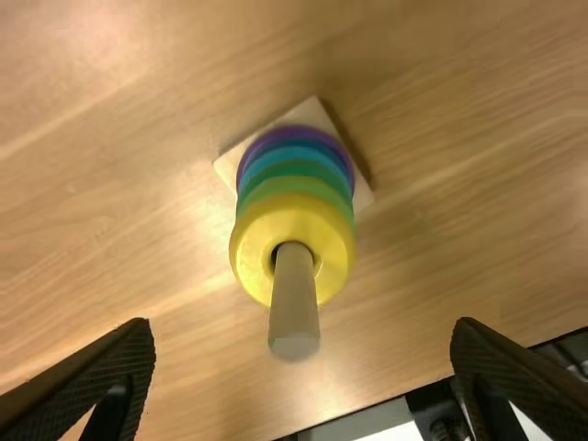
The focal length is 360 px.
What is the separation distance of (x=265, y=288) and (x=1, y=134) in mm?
248

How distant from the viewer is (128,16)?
23.3cm

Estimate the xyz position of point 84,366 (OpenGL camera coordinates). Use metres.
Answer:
(-0.039, -0.027, -0.065)

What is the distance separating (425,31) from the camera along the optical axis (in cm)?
23.6

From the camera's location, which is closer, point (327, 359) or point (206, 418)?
point (327, 359)

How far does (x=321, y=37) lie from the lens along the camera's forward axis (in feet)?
0.78

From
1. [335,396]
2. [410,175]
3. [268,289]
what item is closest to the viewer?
[268,289]

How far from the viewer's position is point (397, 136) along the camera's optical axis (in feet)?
0.85

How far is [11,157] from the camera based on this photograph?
264 mm

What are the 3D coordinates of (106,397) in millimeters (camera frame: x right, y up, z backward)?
(-35, -33, -65)

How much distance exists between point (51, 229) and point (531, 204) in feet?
1.24

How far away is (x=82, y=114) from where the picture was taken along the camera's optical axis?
0.25 metres

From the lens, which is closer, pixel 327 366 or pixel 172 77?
pixel 172 77

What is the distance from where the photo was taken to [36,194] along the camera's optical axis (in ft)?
0.90

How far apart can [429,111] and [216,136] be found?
15.3 centimetres

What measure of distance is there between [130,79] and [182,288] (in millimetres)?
166

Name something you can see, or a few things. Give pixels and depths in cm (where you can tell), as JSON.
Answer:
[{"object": "yellow ring", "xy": [250, 246]}, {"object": "peg", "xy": [294, 308], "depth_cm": 10.0}, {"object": "light green ring", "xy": [294, 186]}]

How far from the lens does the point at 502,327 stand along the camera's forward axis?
31.6 centimetres
